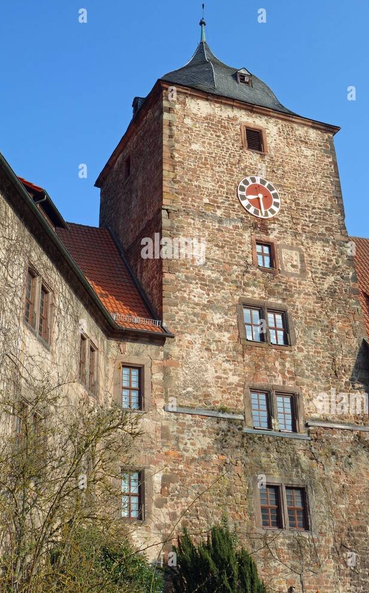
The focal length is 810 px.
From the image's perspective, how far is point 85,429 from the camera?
11.2 meters

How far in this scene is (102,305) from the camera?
57.1 ft

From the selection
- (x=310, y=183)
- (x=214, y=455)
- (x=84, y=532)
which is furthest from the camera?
(x=310, y=183)

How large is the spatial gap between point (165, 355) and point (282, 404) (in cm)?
305

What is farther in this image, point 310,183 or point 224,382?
point 310,183

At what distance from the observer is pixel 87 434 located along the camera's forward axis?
10.5m

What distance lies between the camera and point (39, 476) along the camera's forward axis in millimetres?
9938

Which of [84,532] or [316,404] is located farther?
[316,404]

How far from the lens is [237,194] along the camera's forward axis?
70.1 feet

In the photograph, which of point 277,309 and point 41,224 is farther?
point 277,309

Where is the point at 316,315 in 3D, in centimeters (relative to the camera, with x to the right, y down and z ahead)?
(333, 48, 2055)

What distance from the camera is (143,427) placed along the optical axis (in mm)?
17437

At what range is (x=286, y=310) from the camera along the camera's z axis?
66.5 feet

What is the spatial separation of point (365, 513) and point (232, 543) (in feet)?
12.1

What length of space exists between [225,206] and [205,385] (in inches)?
200

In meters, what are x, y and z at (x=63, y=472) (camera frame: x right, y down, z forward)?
(-2.05, 2.97, 13.74)

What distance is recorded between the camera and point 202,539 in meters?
16.5

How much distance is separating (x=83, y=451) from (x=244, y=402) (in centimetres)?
911

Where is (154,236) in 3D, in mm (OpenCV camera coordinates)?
(-762, -1511, 20414)

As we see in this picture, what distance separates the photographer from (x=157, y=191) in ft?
68.6

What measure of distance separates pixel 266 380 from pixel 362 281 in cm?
600

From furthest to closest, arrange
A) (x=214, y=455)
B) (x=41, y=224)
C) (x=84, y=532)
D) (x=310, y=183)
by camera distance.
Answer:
(x=310, y=183) > (x=214, y=455) > (x=41, y=224) > (x=84, y=532)

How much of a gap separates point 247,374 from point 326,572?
4.63 m
